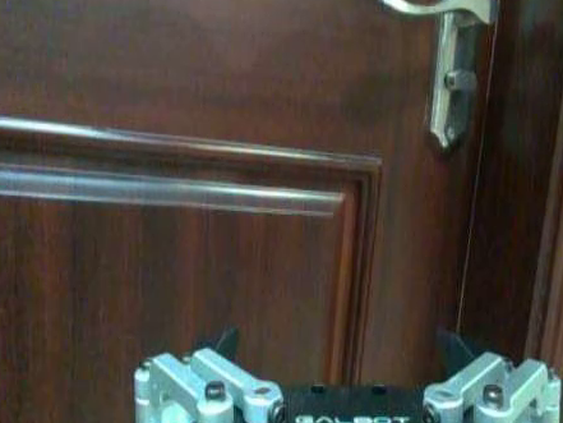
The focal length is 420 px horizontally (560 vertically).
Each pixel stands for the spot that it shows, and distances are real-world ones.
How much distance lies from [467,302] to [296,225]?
20.3 centimetres

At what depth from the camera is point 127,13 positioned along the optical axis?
34.7 centimetres

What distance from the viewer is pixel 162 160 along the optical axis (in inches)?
14.67

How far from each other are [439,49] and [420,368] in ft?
0.88

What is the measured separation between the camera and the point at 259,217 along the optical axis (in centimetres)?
39.9

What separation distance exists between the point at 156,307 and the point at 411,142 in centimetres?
27.7

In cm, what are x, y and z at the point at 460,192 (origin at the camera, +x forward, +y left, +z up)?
(43.5, -19.6, 1.6)

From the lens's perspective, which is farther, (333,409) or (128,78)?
(128,78)

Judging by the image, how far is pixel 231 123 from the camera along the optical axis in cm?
37.8

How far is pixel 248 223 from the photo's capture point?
1.303ft

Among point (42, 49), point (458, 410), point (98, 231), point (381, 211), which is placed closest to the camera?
point (458, 410)

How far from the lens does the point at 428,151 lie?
1.381ft

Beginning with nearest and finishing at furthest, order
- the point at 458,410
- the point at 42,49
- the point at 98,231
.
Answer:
the point at 458,410 → the point at 42,49 → the point at 98,231

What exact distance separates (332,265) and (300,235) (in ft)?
0.14

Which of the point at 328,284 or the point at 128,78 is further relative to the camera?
the point at 328,284

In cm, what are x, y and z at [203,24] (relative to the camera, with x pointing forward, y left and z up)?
(36.0, 6.6, 12.1)

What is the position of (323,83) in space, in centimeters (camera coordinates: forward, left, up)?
(38.9, -4.1, 9.1)

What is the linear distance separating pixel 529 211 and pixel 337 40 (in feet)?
0.71

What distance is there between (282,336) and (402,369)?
0.484 ft

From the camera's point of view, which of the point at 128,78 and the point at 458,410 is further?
the point at 128,78

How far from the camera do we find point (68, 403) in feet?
1.29

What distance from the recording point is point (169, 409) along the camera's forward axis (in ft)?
0.52

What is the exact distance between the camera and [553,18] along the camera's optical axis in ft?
1.14
